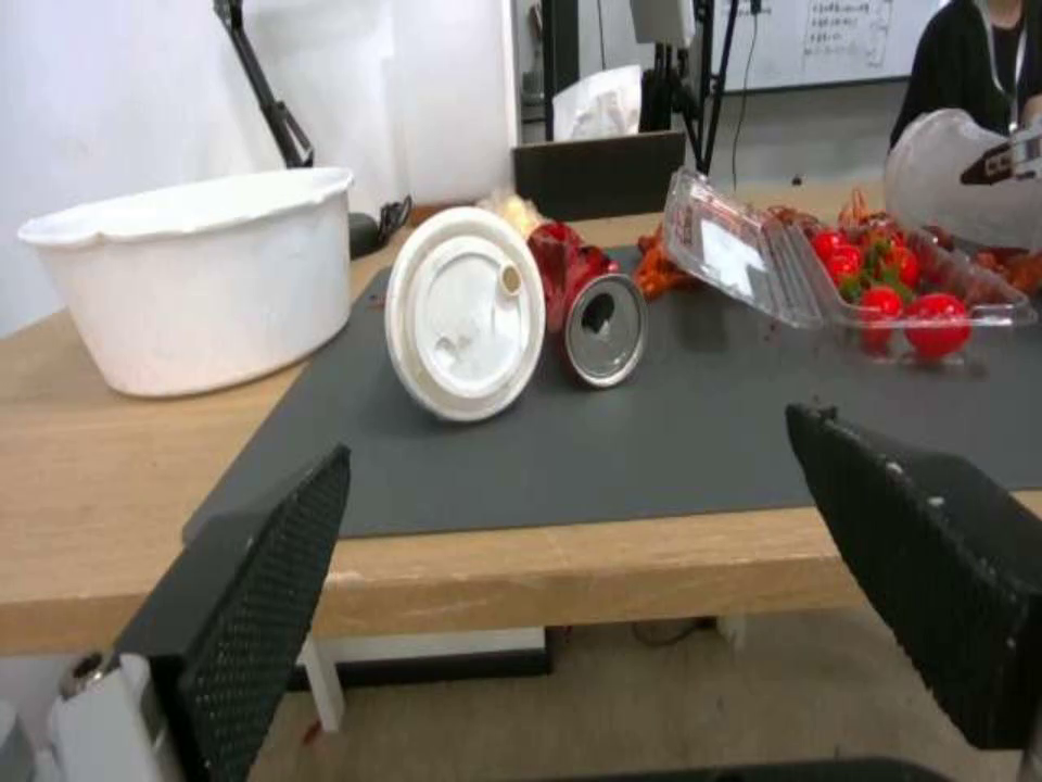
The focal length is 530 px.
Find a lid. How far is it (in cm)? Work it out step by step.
Location: (465, 313)
Edges: (385, 314), (544, 314)
Size in pixels = 544 − 385 = 159 px
Actual size ≈ 8.6 cm
Distance = focal length × actual size ÷ size in pixels = 530 × 8.6 ÷ 159 = 28.7 cm
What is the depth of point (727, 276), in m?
0.364
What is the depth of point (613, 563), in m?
0.208
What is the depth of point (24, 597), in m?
0.226
